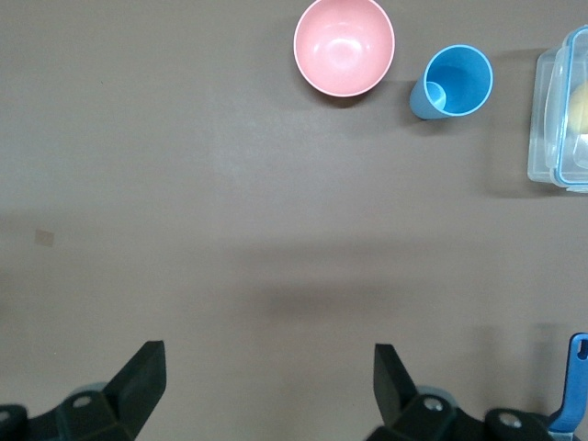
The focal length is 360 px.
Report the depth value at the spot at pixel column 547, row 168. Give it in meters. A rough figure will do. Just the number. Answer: 0.50
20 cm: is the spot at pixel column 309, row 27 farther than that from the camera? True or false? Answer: true
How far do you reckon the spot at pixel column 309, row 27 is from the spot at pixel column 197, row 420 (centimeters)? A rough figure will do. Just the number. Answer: 64
